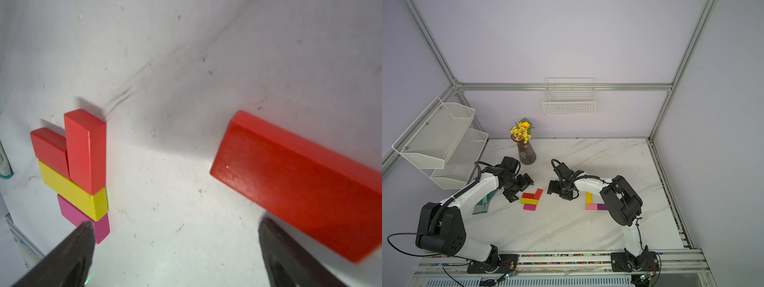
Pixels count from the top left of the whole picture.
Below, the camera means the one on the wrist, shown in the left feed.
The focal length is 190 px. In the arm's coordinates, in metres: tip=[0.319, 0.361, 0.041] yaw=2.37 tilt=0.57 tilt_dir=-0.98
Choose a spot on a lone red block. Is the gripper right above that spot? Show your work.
Lone red block: at (316, 189)
Where the gripper would land: (197, 200)
Offset right in the picture: about 0.051 m
Offset up in the picture: about 0.038 m
Picture right, in the arm's axes = (cos(yaw), sin(yaw)) = (cos(2.37), sin(2.37)) = (-0.717, 0.697)
Picture up, in the arm's axes = (-sin(yaw), cos(yaw)) = (-0.697, -0.717)
Move = offset right * picture right + offset up * picture up = 0.051 * (-0.717, 0.697) + 0.038 * (-0.697, -0.717) = (-0.063, 0.008) m
Goal = tip + move = (0.319, 0.361) + (-0.063, 0.008) = (0.256, 0.369) m
Distance to move = sqrt((-0.063)^2 + 0.008^2) = 0.064 m
Lined up (within 0.02 m)? 0.064 >= 0.02, so no
